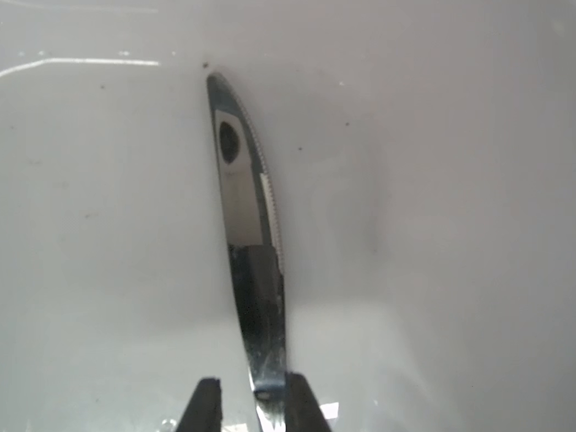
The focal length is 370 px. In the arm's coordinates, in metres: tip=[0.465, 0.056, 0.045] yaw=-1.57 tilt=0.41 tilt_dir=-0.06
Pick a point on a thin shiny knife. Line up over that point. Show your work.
Thin shiny knife: at (253, 238)
Where the gripper would land: (243, 355)
Error right in the image ≈ 0.003 m
Error up in the image ≈ 0.035 m
Image right, in the arm's axes = (cos(yaw), sin(yaw)) = (cos(-1.57), sin(-1.57)) = (0.001, -1.000)
Image up, in the arm's axes = (-sin(yaw), cos(yaw)) = (1.000, 0.001)
Move = error right × image right + error up × image up = 0.003 × (0.001, -1.000) + 0.035 × (1.000, 0.001) = (0.035, -0.003) m
Goal = tip + move = (0.465, 0.056) + (0.035, -0.003) = (0.500, 0.053) m
Length of the move = √(0.035² + (-0.003)²) = 0.035 m
Lined up before the move (within 0.02 m)? 0.035 ≥ 0.02, so no
